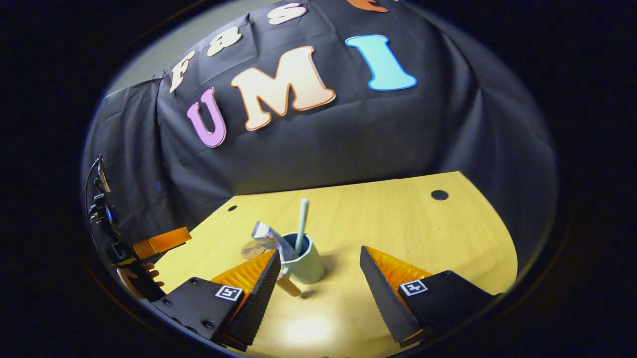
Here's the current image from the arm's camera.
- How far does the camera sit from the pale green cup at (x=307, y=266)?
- 0.221 m
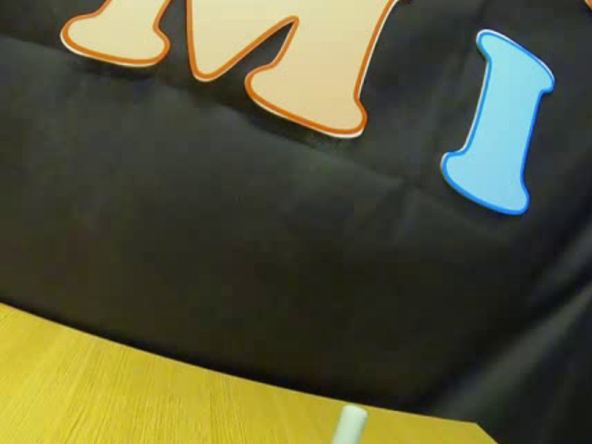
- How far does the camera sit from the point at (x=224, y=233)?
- 0.481 m
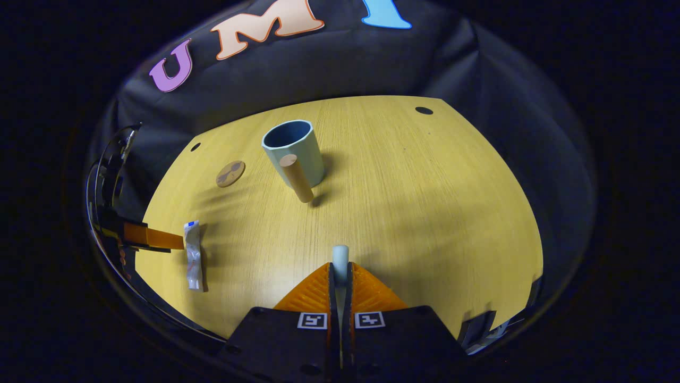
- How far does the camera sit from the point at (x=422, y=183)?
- 0.258 m
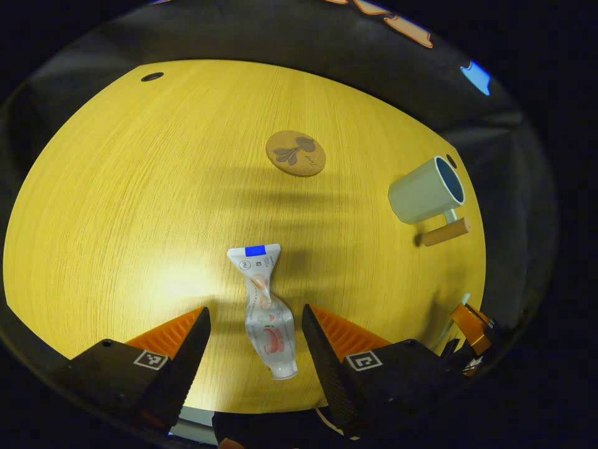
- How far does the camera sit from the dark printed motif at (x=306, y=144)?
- 0.256 m
